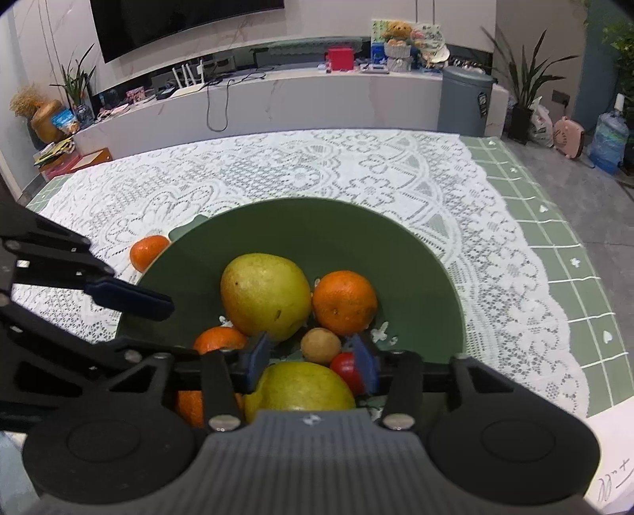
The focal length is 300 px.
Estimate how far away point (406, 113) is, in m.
1.35
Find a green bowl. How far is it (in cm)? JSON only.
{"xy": [322, 235], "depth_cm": 22.1}
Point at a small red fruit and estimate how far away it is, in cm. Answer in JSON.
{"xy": [342, 365], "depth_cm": 18.2}
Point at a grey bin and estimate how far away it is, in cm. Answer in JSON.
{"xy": [465, 99], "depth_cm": 105.3}
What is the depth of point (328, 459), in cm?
4.2
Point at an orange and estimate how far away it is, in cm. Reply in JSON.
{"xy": [344, 297], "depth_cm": 20.0}
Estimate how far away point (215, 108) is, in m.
1.40
